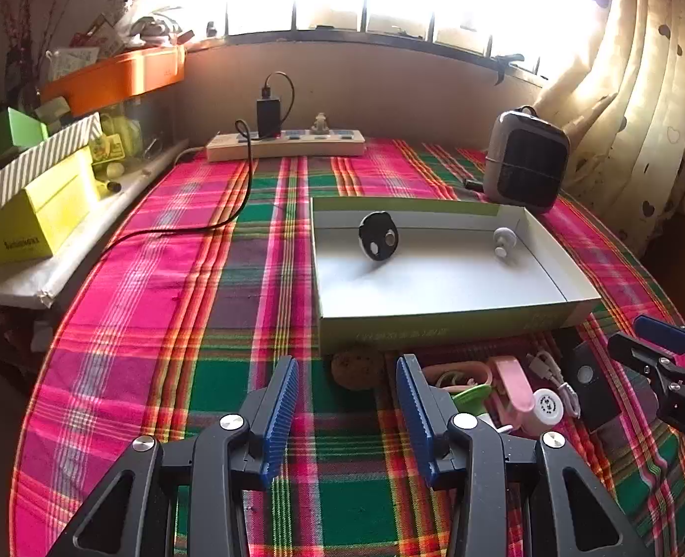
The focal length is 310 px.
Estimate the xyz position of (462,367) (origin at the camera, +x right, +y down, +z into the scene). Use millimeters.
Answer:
(74, 55, 172)

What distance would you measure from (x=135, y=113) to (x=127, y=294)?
0.377 m

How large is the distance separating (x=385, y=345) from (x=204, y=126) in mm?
614

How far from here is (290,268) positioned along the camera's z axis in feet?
0.828

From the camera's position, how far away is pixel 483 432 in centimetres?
7.0

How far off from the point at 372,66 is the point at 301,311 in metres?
0.543

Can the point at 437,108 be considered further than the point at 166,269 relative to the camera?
Yes

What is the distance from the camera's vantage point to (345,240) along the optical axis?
282 mm

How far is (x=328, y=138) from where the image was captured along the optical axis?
453mm

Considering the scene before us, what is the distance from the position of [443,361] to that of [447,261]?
0.108 metres

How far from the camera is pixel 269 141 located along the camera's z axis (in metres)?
0.439

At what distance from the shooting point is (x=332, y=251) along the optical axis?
0.269 m

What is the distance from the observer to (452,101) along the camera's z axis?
549 mm

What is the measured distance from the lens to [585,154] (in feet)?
1.744

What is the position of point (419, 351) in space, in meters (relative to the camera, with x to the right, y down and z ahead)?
(0.052, 0.049, 0.198)

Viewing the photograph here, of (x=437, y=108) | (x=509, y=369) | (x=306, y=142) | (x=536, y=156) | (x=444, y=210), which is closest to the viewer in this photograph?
(x=509, y=369)

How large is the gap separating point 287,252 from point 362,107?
1.479 feet

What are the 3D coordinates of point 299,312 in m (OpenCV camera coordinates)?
(-0.031, 0.025, 0.218)

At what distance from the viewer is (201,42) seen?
44.6cm

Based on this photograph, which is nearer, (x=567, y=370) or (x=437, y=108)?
(x=567, y=370)

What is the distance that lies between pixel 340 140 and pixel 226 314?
1.151 feet

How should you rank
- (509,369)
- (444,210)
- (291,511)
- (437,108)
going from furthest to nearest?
1. (437,108)
2. (444,210)
3. (509,369)
4. (291,511)

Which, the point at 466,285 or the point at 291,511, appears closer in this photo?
the point at 291,511
